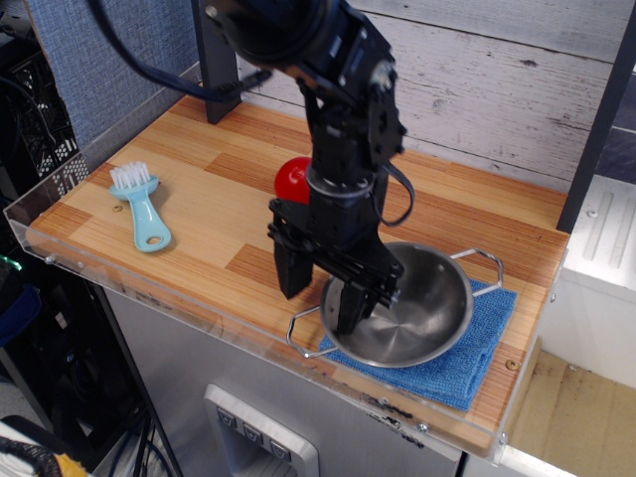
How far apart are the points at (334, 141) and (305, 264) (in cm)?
11.9
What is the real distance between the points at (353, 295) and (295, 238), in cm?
5.8
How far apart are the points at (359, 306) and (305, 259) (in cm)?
6.1
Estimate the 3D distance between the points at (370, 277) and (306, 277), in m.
0.075
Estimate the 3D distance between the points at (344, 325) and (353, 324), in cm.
0.8
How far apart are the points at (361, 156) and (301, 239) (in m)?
0.089
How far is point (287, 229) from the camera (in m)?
0.396
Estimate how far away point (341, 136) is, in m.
0.320
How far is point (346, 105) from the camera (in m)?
0.341
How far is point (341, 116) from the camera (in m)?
0.330
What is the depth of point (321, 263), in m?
0.391
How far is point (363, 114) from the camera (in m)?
0.334
